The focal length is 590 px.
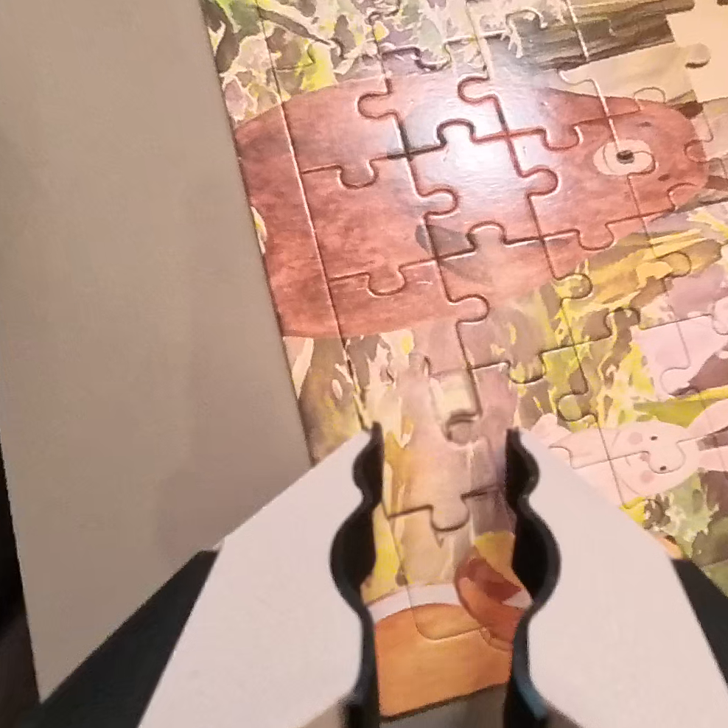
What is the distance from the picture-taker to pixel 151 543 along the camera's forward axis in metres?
0.154

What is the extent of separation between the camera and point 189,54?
0.678 feet

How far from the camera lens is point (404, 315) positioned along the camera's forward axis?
0.569 ft

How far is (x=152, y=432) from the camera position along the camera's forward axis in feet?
0.541

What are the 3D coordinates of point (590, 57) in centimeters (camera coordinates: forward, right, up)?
(20.3, 7.3, 9.2)

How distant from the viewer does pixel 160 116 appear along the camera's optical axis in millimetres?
200

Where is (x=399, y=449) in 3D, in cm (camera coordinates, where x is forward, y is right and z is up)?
(15.9, 1.1, -2.5)

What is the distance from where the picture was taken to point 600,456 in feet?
0.511

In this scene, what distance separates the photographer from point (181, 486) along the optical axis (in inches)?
6.26

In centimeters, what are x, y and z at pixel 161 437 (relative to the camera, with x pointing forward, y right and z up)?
(16.4, -5.2, -2.2)

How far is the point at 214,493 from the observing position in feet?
0.518

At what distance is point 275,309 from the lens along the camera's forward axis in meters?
0.176
